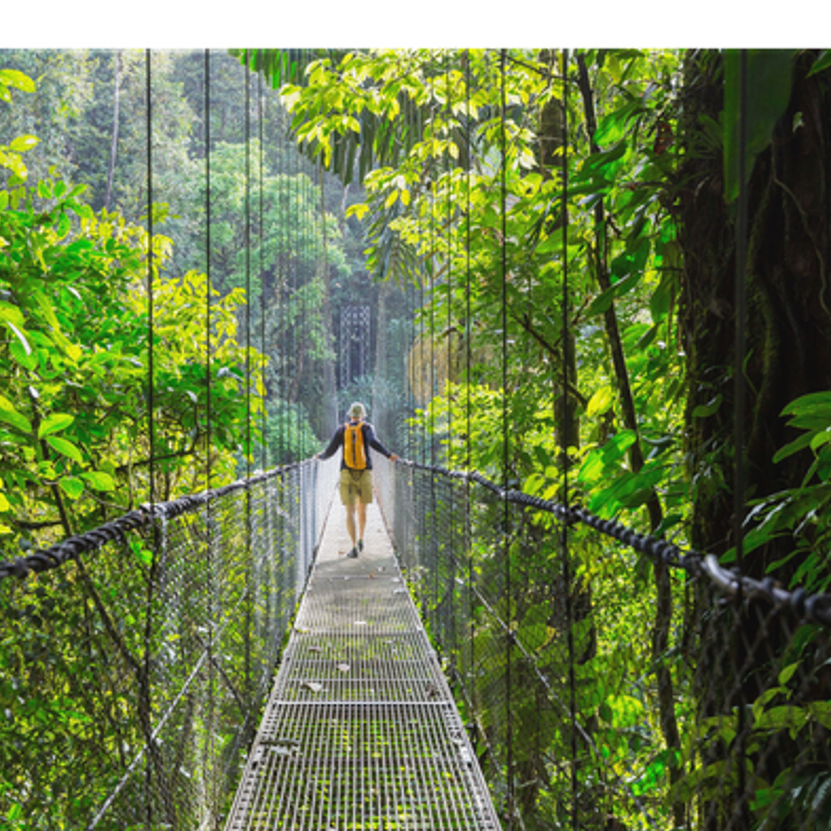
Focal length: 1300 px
1. From the image, estimate how long the green leaf at (755, 100) really is. Measure in m. Format: JSON
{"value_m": 0.37}
